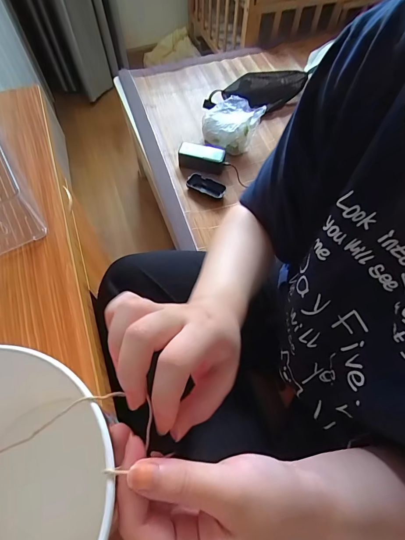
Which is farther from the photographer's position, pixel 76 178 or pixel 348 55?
pixel 76 178

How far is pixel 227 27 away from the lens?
1335 millimetres

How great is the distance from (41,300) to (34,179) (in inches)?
7.61

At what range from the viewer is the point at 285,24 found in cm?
115.0

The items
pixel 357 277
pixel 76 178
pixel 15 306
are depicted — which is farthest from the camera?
pixel 76 178

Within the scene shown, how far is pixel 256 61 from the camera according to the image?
109.9 centimetres

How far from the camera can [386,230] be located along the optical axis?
275 mm

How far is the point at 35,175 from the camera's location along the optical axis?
0.458 meters

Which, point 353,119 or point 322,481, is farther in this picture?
point 353,119

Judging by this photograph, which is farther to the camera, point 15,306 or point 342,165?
point 15,306

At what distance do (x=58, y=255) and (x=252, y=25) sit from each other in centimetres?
114.8

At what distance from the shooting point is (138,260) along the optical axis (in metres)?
0.544

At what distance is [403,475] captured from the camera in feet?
0.982

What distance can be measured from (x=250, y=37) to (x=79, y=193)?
2.872ft

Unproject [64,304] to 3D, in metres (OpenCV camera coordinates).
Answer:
(-0.158, 0.039, 0.363)

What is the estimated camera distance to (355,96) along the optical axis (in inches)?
10.29

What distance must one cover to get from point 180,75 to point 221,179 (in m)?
0.484

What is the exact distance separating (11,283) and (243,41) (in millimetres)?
1198

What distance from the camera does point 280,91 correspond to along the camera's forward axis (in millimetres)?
1003

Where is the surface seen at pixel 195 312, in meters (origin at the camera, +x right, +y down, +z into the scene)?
(-0.005, 0.031, 0.234)

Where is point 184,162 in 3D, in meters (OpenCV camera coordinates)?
(-0.051, -0.301, 0.887)

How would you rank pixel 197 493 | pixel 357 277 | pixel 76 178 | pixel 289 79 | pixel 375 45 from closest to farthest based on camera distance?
pixel 197 493
pixel 375 45
pixel 357 277
pixel 289 79
pixel 76 178

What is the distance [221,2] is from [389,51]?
4.470ft
